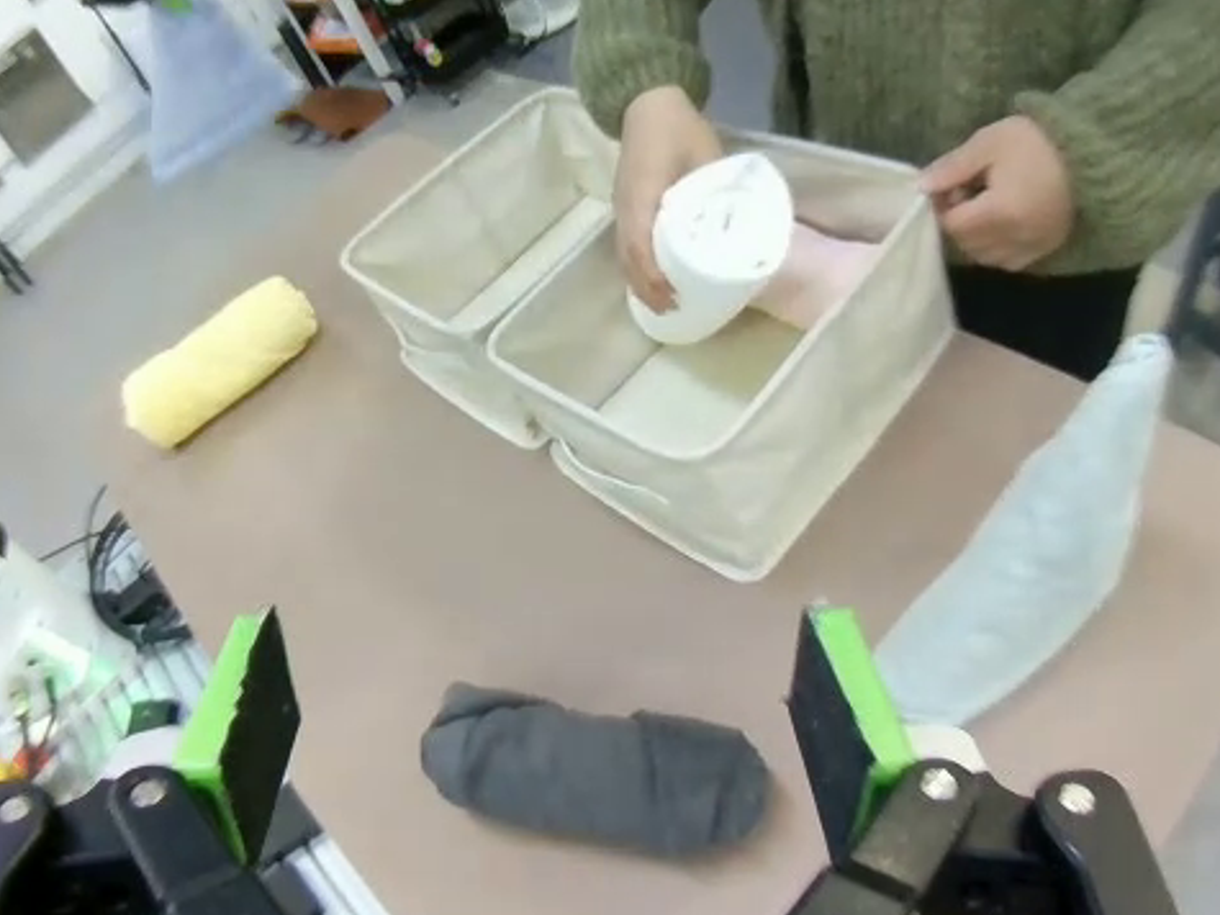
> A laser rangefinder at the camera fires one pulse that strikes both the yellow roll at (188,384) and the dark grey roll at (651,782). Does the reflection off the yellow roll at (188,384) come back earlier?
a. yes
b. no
b
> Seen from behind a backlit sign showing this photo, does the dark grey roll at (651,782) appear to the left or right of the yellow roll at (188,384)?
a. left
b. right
a
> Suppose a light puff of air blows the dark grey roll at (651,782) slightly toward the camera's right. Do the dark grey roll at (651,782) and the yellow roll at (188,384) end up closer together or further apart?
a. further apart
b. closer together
a
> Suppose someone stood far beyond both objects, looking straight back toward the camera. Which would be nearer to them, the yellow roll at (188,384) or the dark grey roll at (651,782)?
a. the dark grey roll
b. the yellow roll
b
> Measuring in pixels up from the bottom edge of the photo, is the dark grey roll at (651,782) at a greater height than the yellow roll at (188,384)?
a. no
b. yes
a
